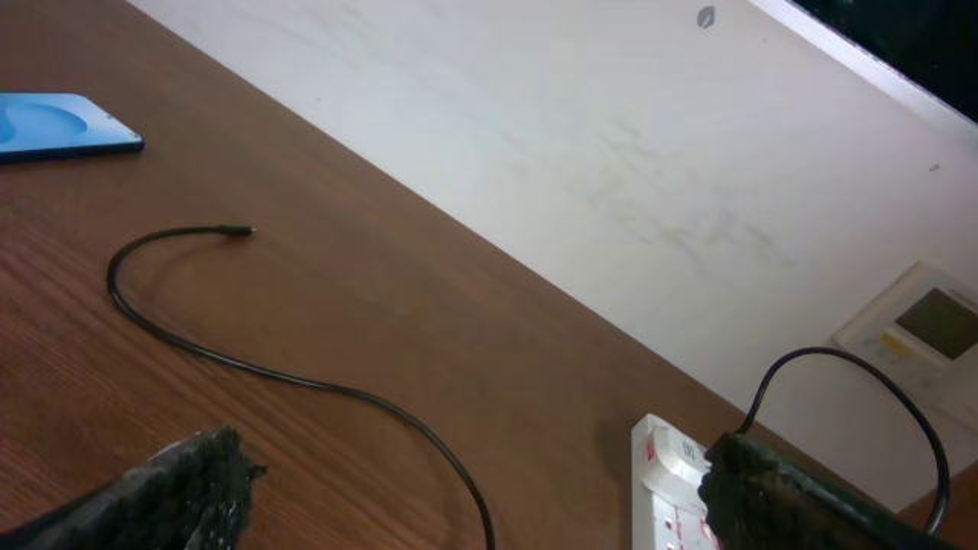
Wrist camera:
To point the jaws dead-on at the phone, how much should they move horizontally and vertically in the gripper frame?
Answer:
Left: 319 millimetres, up: 19 millimetres.
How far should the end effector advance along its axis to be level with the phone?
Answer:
301 millimetres.
